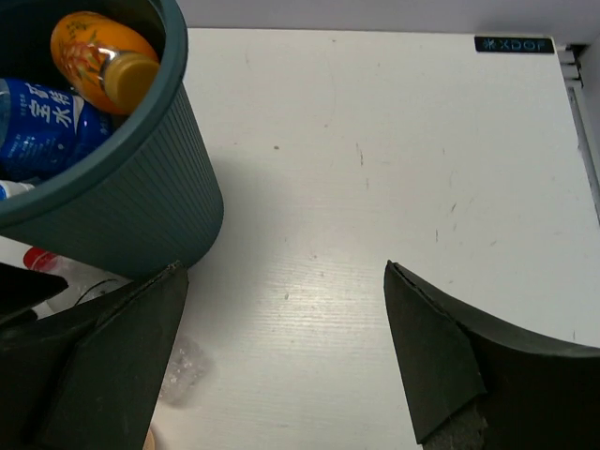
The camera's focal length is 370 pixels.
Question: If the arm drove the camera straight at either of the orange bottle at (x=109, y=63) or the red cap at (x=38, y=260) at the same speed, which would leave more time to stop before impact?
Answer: the red cap

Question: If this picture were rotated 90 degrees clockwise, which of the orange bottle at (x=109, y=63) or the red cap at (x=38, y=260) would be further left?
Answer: the red cap

